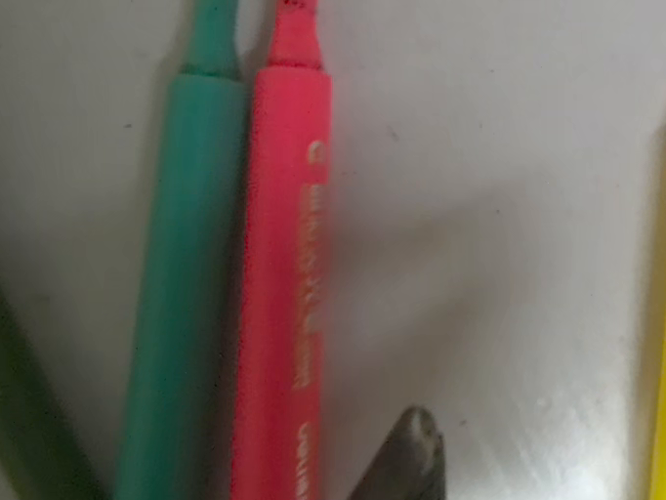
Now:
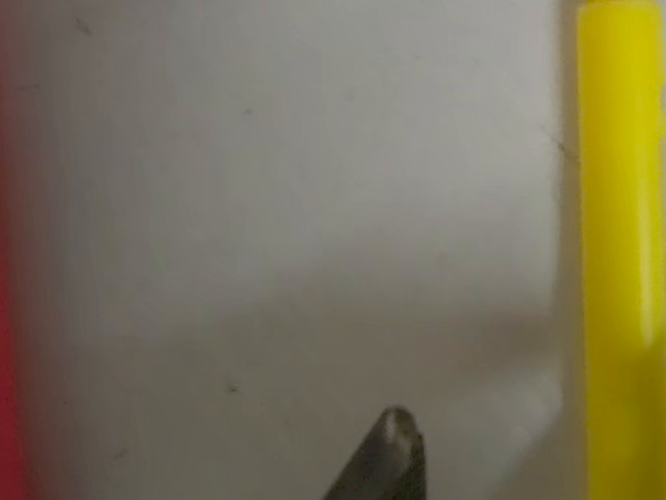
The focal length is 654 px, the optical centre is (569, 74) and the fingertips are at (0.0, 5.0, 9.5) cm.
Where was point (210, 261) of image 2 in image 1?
[459, 320]
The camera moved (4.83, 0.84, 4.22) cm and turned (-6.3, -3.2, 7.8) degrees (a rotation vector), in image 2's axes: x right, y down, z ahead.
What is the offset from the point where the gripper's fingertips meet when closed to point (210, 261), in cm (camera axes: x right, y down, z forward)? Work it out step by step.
Same point in image 1: (459, 320)
Lens distortion: small
With the camera's turn undone = (459, 320) rotated by (6.3, 3.2, -7.8) degrees = (527, 249)
Parallax in x = 527 − 210 = 317 px
Pixels from centre = 527 − 569 = -42 px
Depth = (focal length × move right − pixels from centre × move ahead) / parallax = (654 × 4.83 − (-42) × 4.22) / 317 = (3158.82 − (-177.24)) / 317 = 3336.06 / 317 = 10.5 cm
Right of the camera ≈ -5.8 cm
Down from the camera ≈ 2.8 cm
From the fingertips = (right, down, depth) − fingertips = (-5.8, 2.8, 10.5) − (0.0, 5.0, 9.5) = (-5.8, -2.2, 1.0) cm
Between the fingers? no
